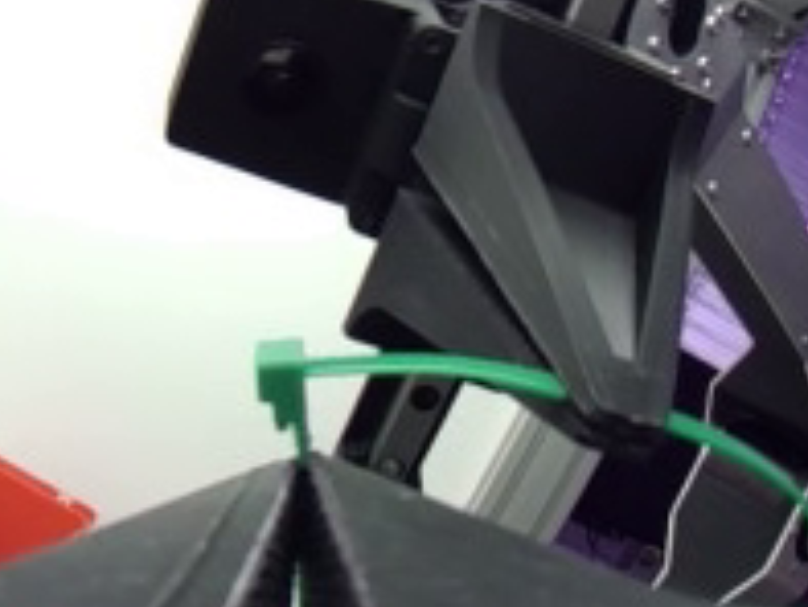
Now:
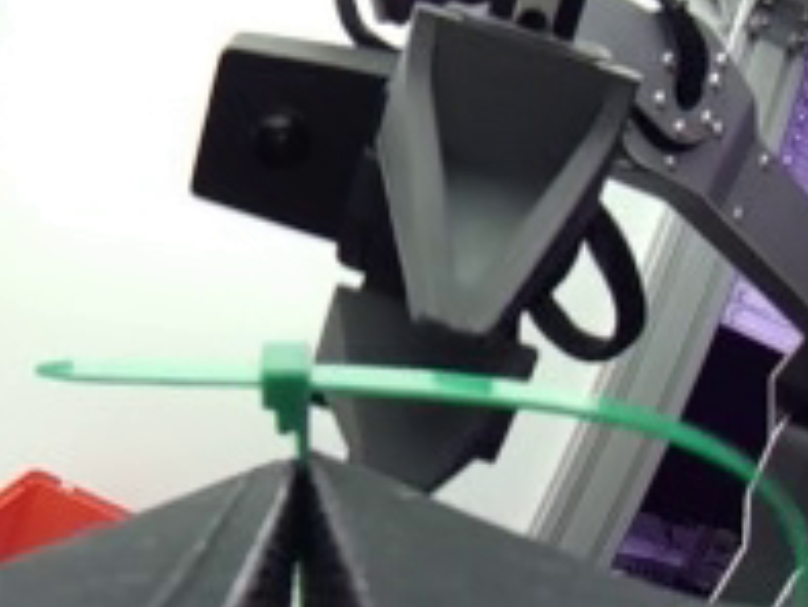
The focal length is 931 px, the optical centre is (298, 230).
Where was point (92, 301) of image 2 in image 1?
[23, 263]
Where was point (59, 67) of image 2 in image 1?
[10, 20]
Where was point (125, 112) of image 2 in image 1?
[73, 71]
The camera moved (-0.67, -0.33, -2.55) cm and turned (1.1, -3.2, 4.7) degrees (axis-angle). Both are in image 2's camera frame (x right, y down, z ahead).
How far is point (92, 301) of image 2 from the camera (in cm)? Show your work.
In image 1: (23, 263)
Lens distortion: too large to triangulate
Estimated depth ~ 85.9 cm
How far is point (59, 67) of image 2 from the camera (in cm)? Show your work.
In image 1: (10, 20)
Lens distortion: too large to triangulate
Estimated depth ~ 87.1 cm
